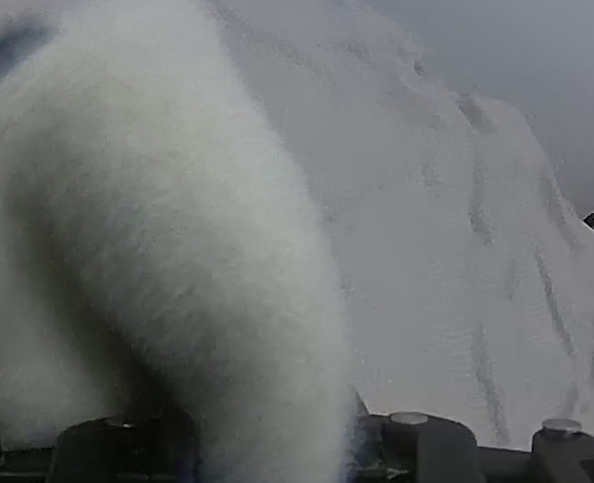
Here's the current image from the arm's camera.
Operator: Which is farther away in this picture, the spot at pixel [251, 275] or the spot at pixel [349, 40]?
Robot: the spot at pixel [349, 40]
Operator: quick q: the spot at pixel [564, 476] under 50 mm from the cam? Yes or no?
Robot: no
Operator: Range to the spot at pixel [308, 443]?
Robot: 98 mm
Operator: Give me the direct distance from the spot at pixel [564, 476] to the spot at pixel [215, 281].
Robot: 55 mm
